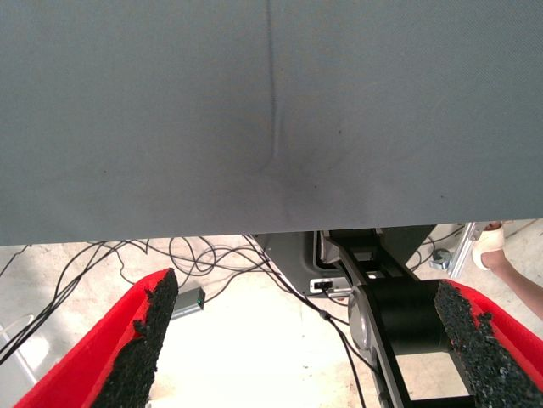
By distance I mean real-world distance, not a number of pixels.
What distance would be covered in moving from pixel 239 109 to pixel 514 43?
0.18m

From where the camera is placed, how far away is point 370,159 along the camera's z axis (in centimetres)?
24.5

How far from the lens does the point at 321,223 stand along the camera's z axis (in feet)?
0.88

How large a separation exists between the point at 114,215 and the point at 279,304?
1215 millimetres

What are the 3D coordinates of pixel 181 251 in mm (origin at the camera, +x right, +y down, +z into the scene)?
(-359, 165, 1243)

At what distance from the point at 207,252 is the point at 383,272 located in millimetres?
710

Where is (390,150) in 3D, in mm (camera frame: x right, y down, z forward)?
(83, -42, 243)

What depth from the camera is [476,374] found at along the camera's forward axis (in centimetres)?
7.9

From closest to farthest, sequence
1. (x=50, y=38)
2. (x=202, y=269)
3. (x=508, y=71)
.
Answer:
(x=50, y=38), (x=508, y=71), (x=202, y=269)

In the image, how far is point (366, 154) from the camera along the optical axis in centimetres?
24.2

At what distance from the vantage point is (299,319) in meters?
1.44

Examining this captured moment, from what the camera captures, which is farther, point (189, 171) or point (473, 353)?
point (189, 171)

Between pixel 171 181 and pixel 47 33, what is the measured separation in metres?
0.11

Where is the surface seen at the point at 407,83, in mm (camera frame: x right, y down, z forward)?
(87, -83, 220)

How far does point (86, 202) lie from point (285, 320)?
1.31 meters

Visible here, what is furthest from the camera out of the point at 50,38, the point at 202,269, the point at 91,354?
the point at 202,269

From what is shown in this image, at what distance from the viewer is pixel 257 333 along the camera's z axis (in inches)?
57.87

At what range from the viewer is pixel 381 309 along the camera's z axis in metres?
0.53

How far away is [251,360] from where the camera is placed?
156.0 cm

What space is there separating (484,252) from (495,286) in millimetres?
265

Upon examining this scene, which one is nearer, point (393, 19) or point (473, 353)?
point (473, 353)

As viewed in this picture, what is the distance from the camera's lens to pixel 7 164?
0.747 feet

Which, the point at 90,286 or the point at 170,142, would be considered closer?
the point at 170,142
